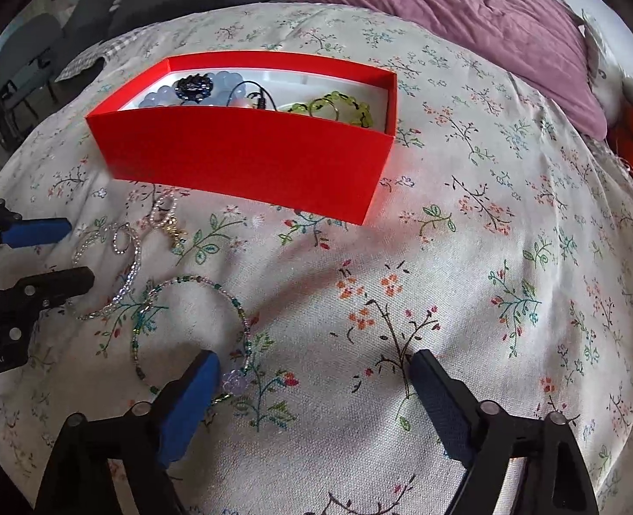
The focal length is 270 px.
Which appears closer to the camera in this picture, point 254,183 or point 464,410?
point 464,410

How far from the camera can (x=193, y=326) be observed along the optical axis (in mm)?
107

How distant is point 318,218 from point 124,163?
133mm

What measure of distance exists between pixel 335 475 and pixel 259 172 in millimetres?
137

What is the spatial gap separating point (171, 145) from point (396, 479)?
0.187m

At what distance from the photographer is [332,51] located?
0.252m

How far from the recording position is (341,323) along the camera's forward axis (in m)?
0.110

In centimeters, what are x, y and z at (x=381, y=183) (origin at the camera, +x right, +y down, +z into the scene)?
(3.9, -4.6, 15.6)

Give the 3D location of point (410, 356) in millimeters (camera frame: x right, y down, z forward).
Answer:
(41, 42, 105)

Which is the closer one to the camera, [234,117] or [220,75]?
[234,117]

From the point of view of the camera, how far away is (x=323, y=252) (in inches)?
4.98

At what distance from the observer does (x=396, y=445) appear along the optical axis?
0.084 metres

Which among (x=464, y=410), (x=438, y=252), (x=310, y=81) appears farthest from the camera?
(x=310, y=81)

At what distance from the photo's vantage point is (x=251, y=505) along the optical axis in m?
0.066

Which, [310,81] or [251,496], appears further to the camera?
[310,81]

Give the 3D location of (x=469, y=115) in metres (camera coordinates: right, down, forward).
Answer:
(0.154, -0.148, 0.214)

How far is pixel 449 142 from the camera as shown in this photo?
0.616ft

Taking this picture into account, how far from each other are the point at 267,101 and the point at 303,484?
194 millimetres

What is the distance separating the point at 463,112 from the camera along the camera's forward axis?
0.705ft

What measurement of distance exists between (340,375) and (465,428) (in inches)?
2.13

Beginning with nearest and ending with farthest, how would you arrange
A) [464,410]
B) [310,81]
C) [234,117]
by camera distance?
[464,410] → [234,117] → [310,81]

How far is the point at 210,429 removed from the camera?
0.084m

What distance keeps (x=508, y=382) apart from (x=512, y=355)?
15mm
